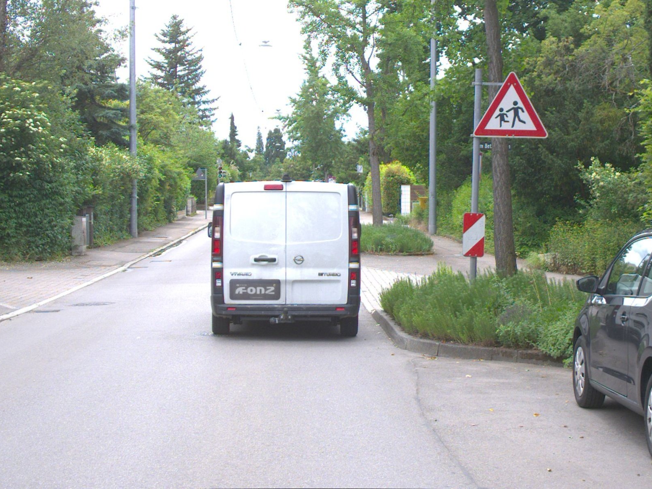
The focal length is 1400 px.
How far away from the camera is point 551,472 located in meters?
8.44

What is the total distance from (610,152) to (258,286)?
24.6m

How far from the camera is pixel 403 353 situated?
15.5 metres

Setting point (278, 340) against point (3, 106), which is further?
point (3, 106)

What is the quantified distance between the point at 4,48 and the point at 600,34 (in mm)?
16908

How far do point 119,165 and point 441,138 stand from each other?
64.7ft

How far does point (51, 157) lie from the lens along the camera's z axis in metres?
35.1

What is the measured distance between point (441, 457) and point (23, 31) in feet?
98.0

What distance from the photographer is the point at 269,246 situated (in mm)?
16367

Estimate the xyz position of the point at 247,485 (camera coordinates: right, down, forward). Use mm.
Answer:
(-444, 1355, 7907)

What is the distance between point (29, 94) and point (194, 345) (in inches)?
794

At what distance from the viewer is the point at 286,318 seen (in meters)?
16.3

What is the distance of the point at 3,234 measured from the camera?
114ft

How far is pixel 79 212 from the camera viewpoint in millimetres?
38151

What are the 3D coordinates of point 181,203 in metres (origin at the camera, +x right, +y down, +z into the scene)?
(-7.36, -2.06, 71.03)

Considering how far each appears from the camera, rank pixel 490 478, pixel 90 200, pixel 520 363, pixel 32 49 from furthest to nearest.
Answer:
pixel 90 200 → pixel 32 49 → pixel 520 363 → pixel 490 478

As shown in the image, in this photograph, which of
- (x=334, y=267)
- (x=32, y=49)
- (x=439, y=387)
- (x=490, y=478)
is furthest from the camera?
(x=32, y=49)

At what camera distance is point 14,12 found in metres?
36.9

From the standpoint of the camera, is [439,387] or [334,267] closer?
[439,387]

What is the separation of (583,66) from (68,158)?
14.6 metres

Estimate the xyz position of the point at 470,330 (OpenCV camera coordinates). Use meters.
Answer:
(1.57, 0.93, 15.14)

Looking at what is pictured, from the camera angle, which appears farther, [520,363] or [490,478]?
[520,363]

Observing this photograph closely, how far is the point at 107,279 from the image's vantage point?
30369mm
